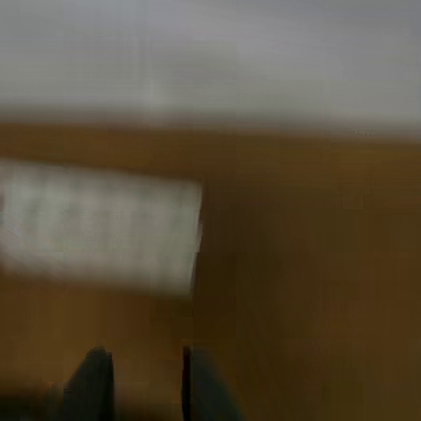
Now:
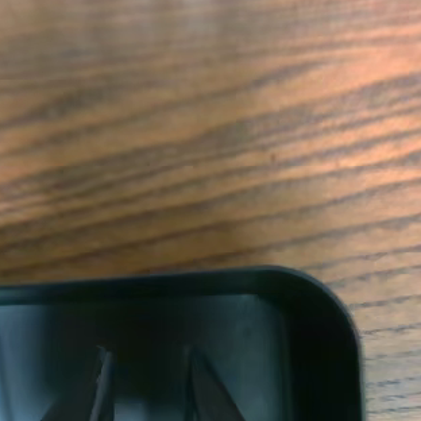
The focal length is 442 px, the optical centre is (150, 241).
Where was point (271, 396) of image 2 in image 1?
out of view
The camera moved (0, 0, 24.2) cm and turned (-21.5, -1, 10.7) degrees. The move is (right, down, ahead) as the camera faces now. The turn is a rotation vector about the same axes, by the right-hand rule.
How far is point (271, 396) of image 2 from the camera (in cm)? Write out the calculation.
Match in image 1: out of view, so can't triangulate
Depth: about 14.7 cm
